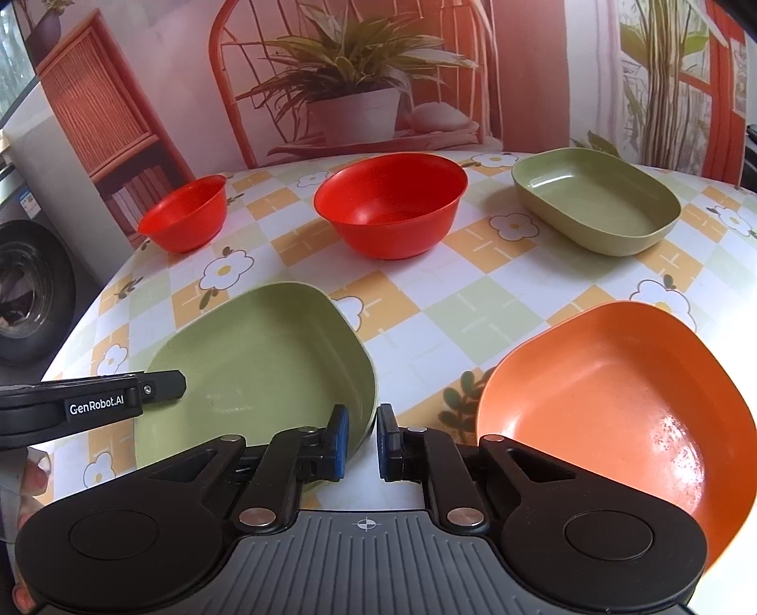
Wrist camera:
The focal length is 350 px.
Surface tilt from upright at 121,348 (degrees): 90
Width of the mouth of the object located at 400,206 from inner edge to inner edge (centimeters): 10.9
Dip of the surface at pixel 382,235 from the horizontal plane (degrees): 69
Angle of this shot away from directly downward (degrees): 45
